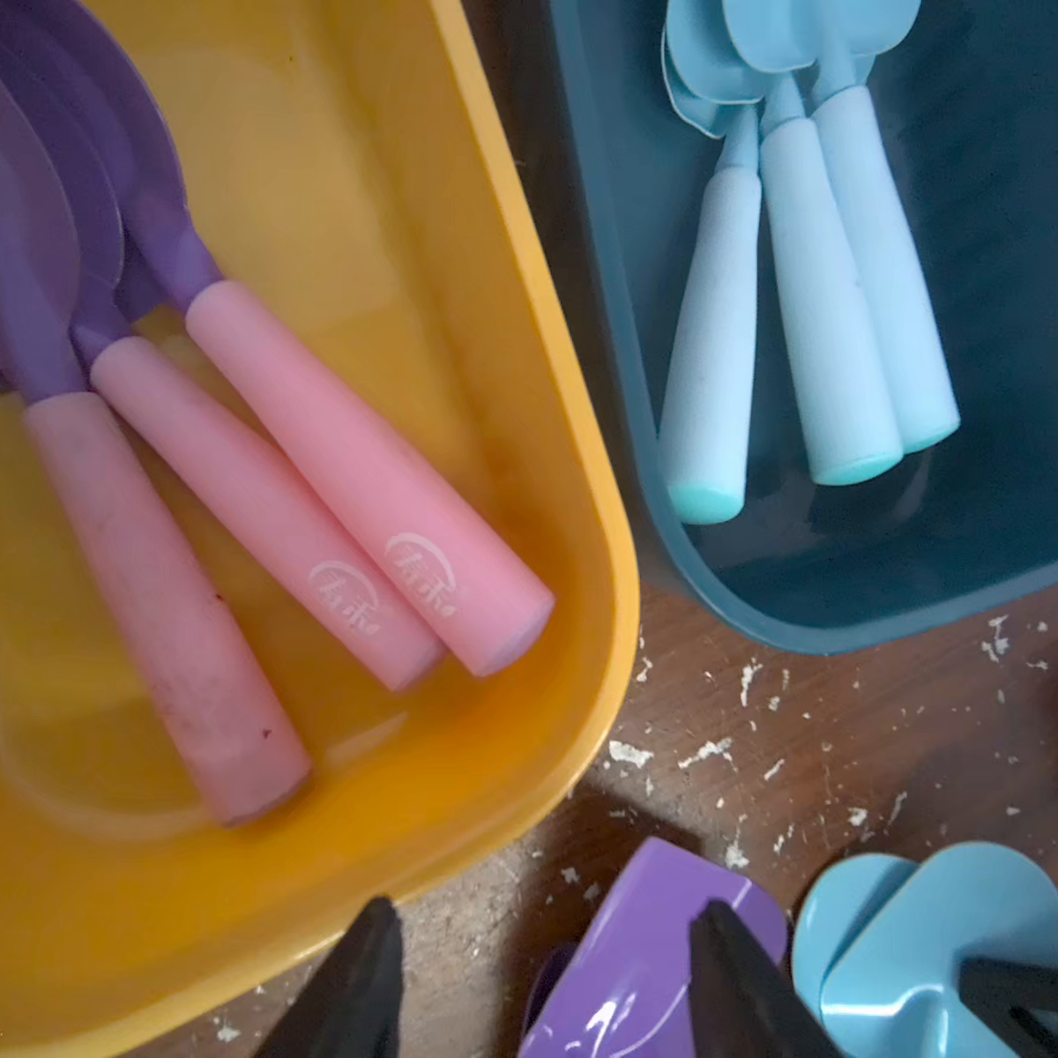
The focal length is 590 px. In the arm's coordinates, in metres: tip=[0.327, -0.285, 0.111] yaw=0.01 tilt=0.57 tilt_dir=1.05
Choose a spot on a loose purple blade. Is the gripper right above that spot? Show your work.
Loose purple blade: pixel (647, 954)
Going straight down, the gripper lands at: (499, 819)
Error right in the picture ~ 0.059 m
Error up in the picture ~ -0.066 m
Picture right, in the arm's axes = (cos(yaw), sin(yaw)) = (cos(0.01), sin(0.01)) = (1.000, 0.010)
Picture up, in the arm's axes = (-sin(yaw), cos(yaw)) = (-0.010, 1.000)
Move = error right * picture right + error up * picture up = 0.059 * (1.000, 0.010) + (-0.066) * (-0.010, 1.000) = (0.060, -0.065) m
Goal = tip + move = (0.327, -0.285) + (0.060, -0.065) = (0.387, -0.350) m
Distance to move = sqrt(0.060**2 + (-0.065)**2) = 0.088 m
Lined up (within 0.02 m)? 0.088 >= 0.02, so no
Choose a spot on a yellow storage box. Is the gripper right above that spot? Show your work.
Yellow storage box: pixel (572, 438)
Going straight down, the gripper lands at: (499, 819)
Error right in the picture ~ 0.015 m
Error up in the picture ~ 0.073 m
Picture right, in the arm's axes = (cos(yaw), sin(yaw)) = (cos(0.01), sin(0.01)) = (1.000, 0.010)
Picture up, in the arm's axes = (-sin(yaw), cos(yaw)) = (-0.010, 1.000)
Move = error right * picture right + error up * picture up = 0.015 * (1.000, 0.010) + 0.073 * (-0.010, 1.000) = (0.014, 0.073) m
Goal = tip + move = (0.327, -0.285) + (0.014, 0.073) = (0.341, -0.212) m
Distance to move = sqrt(0.014**2 + 0.073**2) = 0.074 m
Lined up (within 0.02 m)? 0.074 >= 0.02, so no
